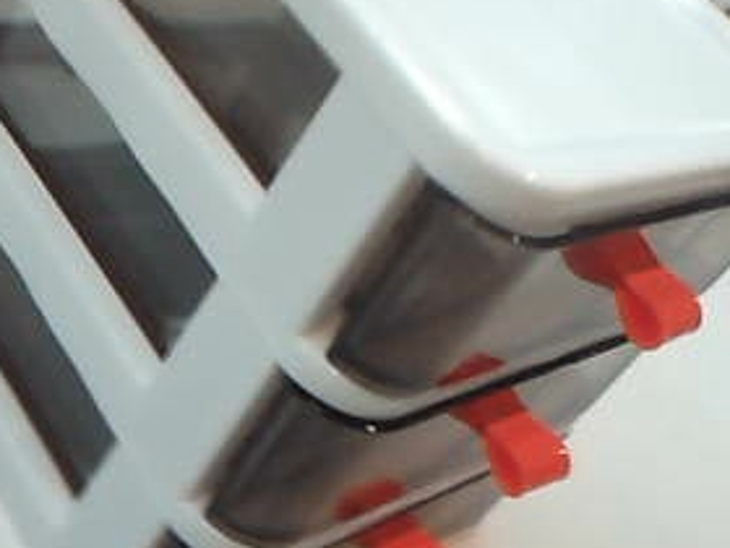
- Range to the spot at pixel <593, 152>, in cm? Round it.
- Around 19 centimeters
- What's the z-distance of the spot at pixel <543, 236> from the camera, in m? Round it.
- Around 0.18 meters
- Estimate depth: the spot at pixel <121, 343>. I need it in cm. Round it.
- Around 24 centimeters
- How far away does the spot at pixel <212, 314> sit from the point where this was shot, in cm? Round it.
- Around 22 centimeters
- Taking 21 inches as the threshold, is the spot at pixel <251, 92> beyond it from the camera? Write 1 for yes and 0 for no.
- 0
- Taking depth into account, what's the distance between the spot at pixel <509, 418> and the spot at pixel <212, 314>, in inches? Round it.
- Around 3 inches
